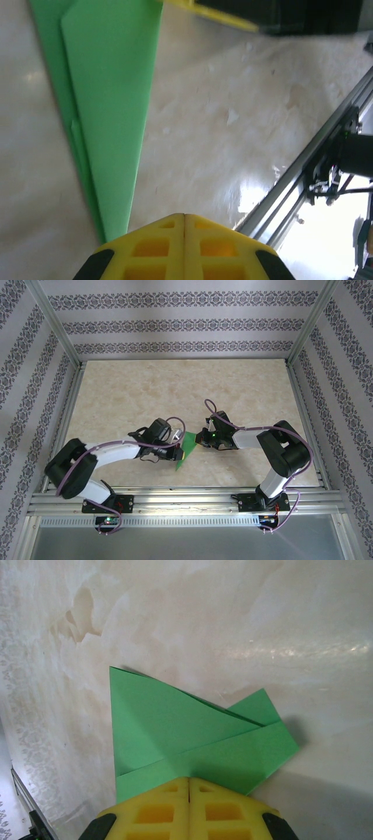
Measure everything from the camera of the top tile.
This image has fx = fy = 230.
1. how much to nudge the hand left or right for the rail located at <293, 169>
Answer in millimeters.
I need to move sideways to line up with the rail located at <293, 169>, and the move is 131 millimeters to the right.
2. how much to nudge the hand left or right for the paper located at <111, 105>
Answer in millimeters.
I need to move sideways to line up with the paper located at <111, 105>, and the move is 36 millimeters to the left.
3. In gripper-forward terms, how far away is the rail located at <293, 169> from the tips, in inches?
Only counting the approach direction, the rail located at <293, 169> is forward of the fingertip plane by 6.4 inches.
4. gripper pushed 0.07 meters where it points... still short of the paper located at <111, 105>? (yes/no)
no
